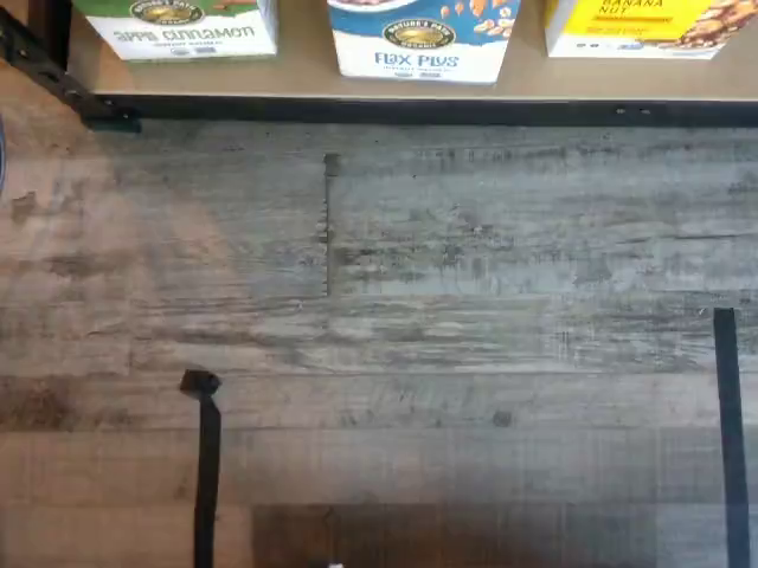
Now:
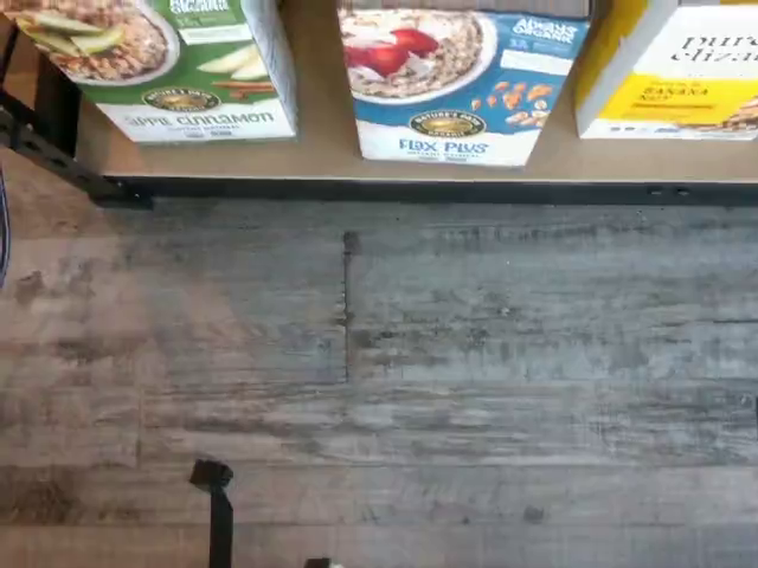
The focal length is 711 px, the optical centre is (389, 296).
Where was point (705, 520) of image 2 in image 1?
[663, 422]
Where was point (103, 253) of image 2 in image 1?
[94, 175]
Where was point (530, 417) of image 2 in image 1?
[500, 328]
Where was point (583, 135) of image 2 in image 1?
[551, 53]
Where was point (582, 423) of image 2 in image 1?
[549, 333]
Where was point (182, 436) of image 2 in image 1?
[172, 347]
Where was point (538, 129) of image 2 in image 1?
[505, 40]
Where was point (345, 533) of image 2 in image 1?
[326, 436]
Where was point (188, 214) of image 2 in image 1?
[175, 137]
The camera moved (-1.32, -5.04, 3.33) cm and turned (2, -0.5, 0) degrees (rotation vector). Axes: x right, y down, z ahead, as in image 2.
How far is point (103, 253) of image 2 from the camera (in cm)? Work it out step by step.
Same point in image 1: (94, 175)
Lens distortion: small
Without the rotation = (94, 175) rotated by (-2, 0.5, 0) degrees = (103, 201)
Shift in y = 201 − 253 = -52 px
Pixels from centre = 201 − 296 = -95 px
Depth = (focal length × move down − pixels from centre × move ahead) / shift = (711 × (-5.04) − (-95) × 3.33) / (-52) = (-3583.44 − (-316.35)) / (-52) = -3267.09 / (-52) = 62.8 cm
